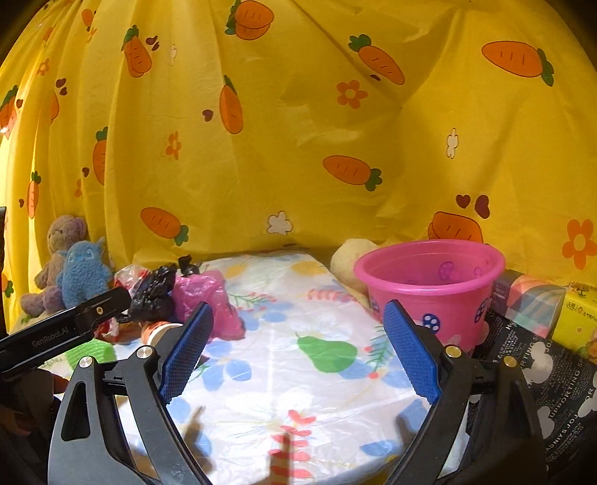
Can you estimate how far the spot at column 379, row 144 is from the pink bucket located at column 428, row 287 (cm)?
Approximately 50.0 centimetres.
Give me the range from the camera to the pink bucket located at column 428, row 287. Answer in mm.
213 millimetres.
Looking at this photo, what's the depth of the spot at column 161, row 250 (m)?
It's 0.608 metres away.
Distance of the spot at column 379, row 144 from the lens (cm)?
I'd say 57.7 centimetres.
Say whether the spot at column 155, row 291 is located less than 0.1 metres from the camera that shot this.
nope
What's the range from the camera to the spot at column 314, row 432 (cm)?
Looks like 15.2 centimetres.
